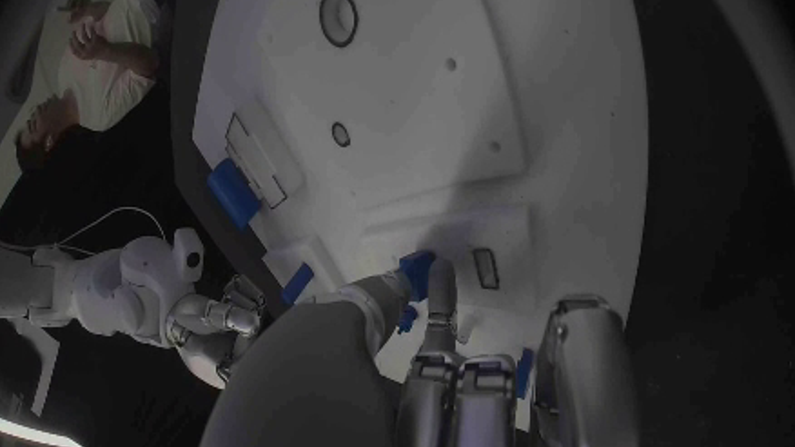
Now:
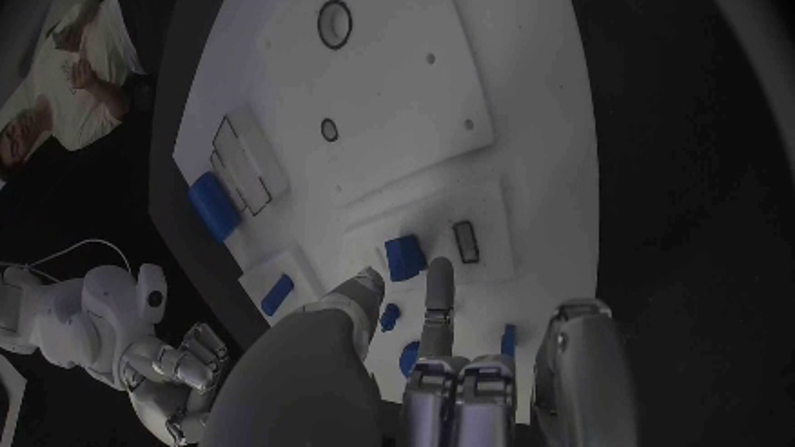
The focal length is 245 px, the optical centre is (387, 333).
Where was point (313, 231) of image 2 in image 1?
[331, 227]
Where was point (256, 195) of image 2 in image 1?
[272, 191]
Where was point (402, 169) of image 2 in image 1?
[418, 185]
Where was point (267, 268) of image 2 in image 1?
[289, 254]
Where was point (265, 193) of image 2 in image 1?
[280, 191]
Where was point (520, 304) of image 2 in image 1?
[540, 333]
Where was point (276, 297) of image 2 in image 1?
[299, 282]
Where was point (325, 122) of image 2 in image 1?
[336, 126]
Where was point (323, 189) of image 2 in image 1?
[340, 190]
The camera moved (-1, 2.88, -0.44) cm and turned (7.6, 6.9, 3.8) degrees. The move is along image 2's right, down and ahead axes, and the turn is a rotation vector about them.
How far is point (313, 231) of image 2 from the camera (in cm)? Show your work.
Same point in image 1: (331, 227)
Lens distortion: too large to triangulate
Depth by eye: about 19.7 cm
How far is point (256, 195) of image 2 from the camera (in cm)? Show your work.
Same point in image 1: (272, 191)
Lens distortion: too large to triangulate
Depth by eye: about 16.9 cm
